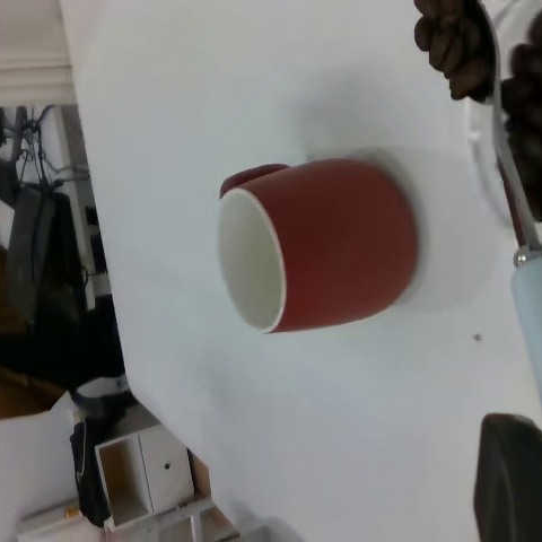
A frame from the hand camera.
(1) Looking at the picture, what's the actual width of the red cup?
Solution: 4.4 inches.
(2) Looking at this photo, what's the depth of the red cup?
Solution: 13.3 inches.
